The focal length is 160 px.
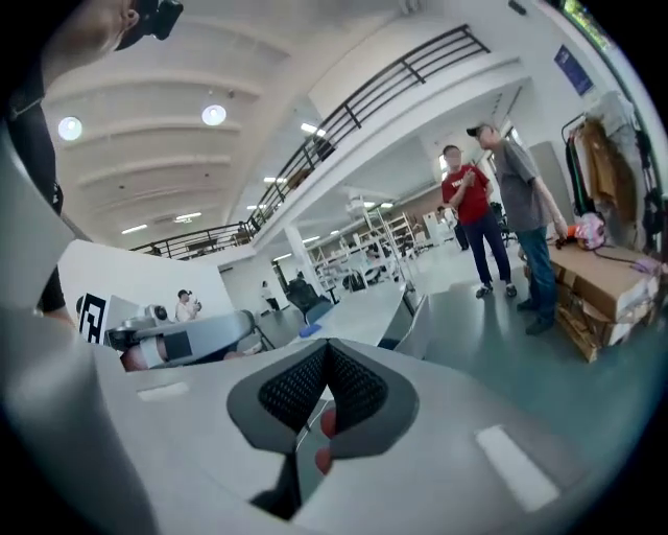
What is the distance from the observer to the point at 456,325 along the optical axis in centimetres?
129.9

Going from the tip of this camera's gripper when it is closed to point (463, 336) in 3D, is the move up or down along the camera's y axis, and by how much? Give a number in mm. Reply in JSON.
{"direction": "down", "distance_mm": 629}

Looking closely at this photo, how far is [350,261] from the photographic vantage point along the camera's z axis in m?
2.983

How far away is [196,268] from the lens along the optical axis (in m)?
2.801

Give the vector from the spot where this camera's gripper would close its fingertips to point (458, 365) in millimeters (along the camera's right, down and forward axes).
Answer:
(973, 740, 785)

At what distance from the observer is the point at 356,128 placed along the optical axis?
2165 millimetres

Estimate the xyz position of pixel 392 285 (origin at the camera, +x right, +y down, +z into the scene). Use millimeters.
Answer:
(531, 209, 1339)

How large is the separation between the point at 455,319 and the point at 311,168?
11.397 ft

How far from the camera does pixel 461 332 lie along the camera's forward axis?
3.859ft

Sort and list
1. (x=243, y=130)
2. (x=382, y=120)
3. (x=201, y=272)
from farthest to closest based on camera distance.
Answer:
(x=243, y=130) > (x=201, y=272) > (x=382, y=120)

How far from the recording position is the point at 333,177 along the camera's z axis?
8.296 feet

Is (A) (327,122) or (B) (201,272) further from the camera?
(B) (201,272)

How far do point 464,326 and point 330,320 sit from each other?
1335 mm

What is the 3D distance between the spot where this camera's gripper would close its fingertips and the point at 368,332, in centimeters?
79.1

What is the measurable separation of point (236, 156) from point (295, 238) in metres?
3.867

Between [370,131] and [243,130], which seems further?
[243,130]

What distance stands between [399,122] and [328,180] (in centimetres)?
145.6

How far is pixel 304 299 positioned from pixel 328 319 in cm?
129.9

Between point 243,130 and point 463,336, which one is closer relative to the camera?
point 463,336

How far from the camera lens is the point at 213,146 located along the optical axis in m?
3.619

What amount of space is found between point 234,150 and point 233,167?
60.7cm

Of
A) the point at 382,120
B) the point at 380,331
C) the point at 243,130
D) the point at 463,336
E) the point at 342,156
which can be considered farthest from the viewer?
the point at 243,130

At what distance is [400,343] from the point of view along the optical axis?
0.586m

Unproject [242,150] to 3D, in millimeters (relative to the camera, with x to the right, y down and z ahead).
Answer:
(-2871, -3531, 3985)

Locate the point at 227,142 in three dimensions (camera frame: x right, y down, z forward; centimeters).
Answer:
(-342.3, -386.0, 377.6)

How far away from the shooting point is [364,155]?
2.081 m

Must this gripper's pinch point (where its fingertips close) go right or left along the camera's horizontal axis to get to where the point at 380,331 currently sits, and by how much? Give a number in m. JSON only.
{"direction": "right", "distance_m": 0.253}
